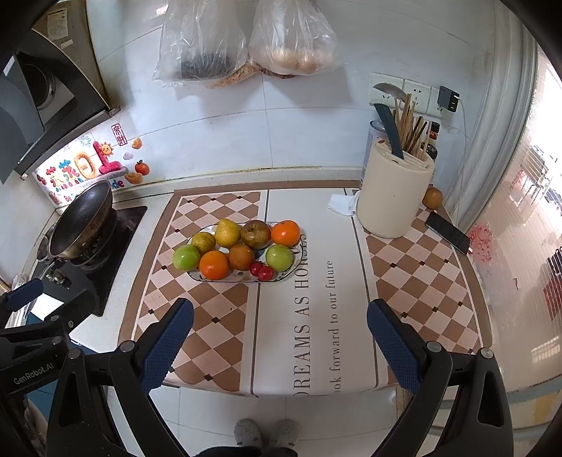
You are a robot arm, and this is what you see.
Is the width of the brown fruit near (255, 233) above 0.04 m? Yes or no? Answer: Yes
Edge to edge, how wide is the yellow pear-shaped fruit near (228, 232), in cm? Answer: 5.7 cm
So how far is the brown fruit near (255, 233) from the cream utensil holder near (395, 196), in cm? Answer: 30.3 cm
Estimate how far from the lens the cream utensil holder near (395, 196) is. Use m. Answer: 0.395 m
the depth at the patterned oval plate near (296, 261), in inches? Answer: 17.5 in
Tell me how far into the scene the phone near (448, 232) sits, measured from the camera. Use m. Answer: 0.471 m
